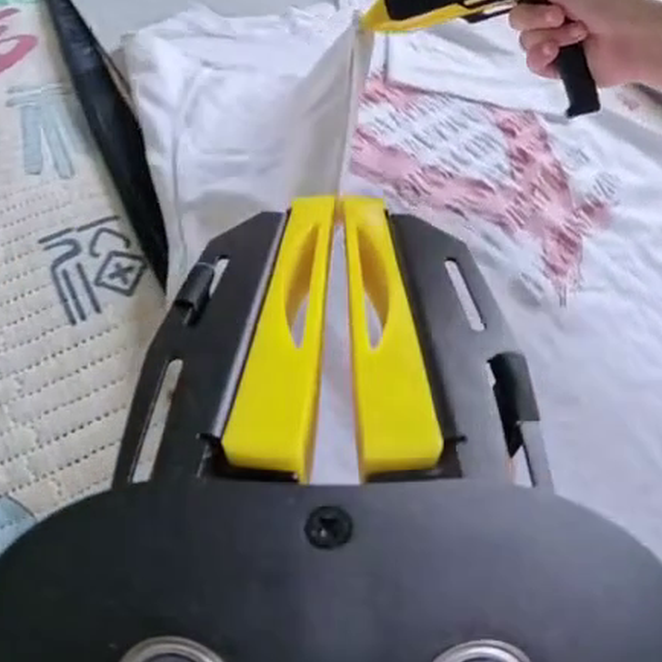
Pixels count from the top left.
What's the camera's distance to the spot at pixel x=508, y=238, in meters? 0.387
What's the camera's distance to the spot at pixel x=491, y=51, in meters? 0.623
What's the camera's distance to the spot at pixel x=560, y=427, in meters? 0.287
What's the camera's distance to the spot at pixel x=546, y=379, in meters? 0.306
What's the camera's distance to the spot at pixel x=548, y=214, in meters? 0.415
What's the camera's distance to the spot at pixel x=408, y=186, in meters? 0.403
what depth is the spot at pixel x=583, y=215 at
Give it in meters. 0.421
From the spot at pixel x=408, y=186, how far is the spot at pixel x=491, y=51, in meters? 0.466
